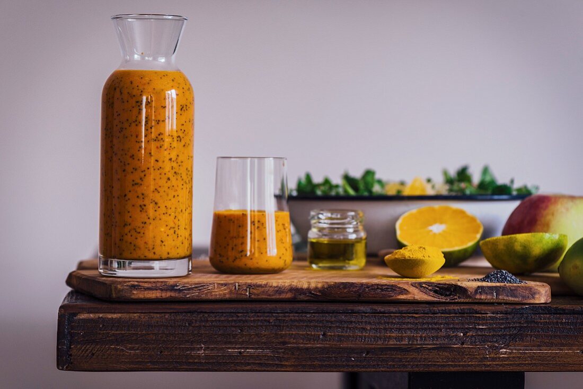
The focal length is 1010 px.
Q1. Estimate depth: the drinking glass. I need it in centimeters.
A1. Measured from the camera, the drinking glass is 98.3 centimetres away.

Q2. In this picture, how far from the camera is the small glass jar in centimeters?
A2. From the lens, the small glass jar is about 105.3 centimetres away.

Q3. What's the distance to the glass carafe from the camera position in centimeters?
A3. The glass carafe is at a depth of 92.0 centimetres.

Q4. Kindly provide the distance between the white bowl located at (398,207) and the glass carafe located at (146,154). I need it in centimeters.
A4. Measured point to point, the white bowl located at (398,207) and the glass carafe located at (146,154) are 37.1 centimetres apart.

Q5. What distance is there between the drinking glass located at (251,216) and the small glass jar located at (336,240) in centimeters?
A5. The 3D distance between the drinking glass located at (251,216) and the small glass jar located at (336,240) comes to 11.4 centimetres.

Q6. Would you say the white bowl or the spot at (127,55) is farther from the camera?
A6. When the white bowl and the spot at (127,55) are compared by camera distance, the farther is the white bowl.

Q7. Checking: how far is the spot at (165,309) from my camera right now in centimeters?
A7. Seen from the camera, the spot at (165,309) lies at a depth of 87.3 centimetres.

